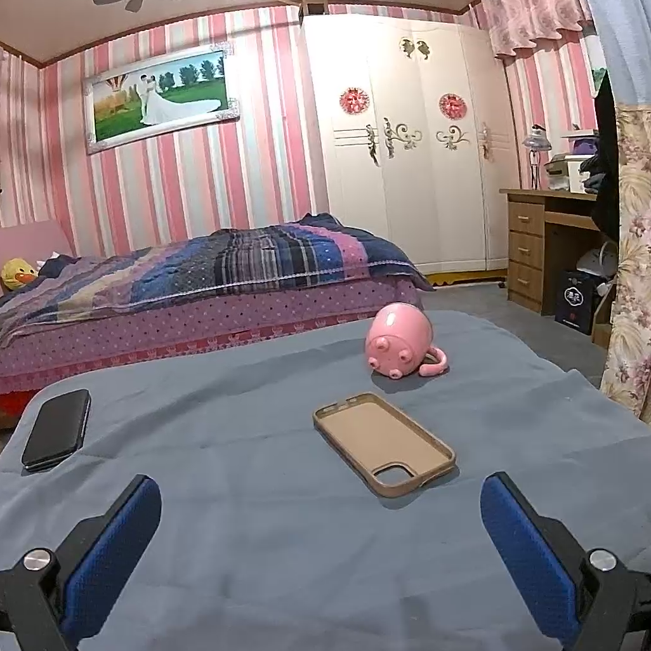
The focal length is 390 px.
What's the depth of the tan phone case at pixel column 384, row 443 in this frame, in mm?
347 millimeters, roughly.
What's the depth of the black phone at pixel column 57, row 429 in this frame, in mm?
397 millimeters, roughly.
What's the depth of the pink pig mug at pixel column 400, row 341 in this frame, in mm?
439 millimeters, roughly.
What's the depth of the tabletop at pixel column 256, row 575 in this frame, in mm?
233 millimeters, roughly.
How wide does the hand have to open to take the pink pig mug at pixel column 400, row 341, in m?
Something like 0.085 meters.
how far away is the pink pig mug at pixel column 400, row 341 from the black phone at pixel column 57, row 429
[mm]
Straight line: 425 millimeters.
